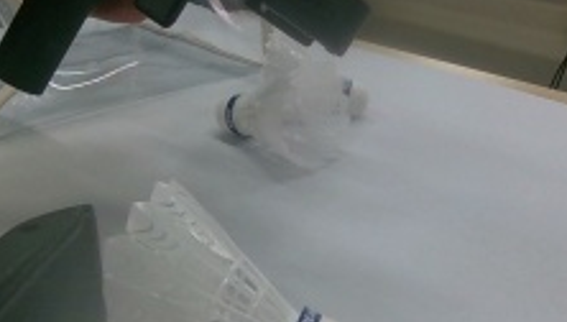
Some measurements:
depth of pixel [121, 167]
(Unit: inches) Pixel [121, 167] lies at roughly 12.3 inches from the camera.
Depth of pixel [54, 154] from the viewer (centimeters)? The range from the camera to pixel [54, 154] is 32.4 centimeters.
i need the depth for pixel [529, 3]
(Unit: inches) Pixel [529, 3] appears at a camera distance of 55.9 inches.
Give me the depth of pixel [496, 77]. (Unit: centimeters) Pixel [496, 77] appears at a camera distance of 55.3 centimeters.
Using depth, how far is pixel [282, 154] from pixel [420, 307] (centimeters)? Straight-line distance, pixel [282, 154] to pixel [420, 307]: 13.9 centimeters.
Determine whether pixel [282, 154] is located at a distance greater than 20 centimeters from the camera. Yes.
